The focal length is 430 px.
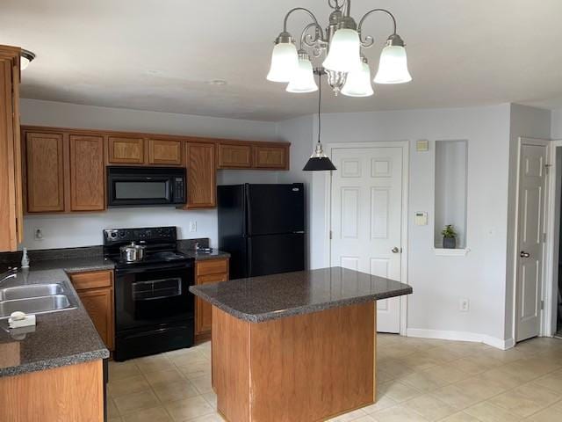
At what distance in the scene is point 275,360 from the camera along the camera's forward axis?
2.59m

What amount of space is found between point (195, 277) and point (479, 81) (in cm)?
293

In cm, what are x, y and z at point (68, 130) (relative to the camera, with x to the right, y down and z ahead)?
(-185, -70, 377)

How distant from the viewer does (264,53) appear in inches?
98.3

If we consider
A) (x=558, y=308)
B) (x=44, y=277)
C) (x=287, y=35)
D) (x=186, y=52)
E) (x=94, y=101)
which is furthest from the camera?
(x=558, y=308)

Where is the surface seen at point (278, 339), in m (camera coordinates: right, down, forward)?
(-0.01, 0.77, 2.60)

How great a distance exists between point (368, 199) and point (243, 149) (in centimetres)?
142

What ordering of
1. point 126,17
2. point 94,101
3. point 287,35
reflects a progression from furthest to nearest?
point 94,101
point 126,17
point 287,35

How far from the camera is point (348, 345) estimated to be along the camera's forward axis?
289 centimetres

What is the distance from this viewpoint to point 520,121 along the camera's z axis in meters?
4.11

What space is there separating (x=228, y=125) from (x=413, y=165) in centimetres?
206

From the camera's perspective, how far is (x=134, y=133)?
4.05 metres

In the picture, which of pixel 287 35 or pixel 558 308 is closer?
pixel 287 35

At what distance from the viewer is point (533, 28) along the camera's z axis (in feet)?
6.91

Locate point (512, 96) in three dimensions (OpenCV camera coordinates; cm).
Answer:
(196, -97, 367)

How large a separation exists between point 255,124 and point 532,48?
10.4 feet

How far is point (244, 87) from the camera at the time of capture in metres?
3.36

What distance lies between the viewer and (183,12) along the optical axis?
6.32 ft

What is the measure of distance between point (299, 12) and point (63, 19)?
3.58 feet

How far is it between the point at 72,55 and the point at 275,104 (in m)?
1.89

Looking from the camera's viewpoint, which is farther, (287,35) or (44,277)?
(44,277)

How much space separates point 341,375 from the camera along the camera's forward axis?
287 cm

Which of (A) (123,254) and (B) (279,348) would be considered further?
(A) (123,254)
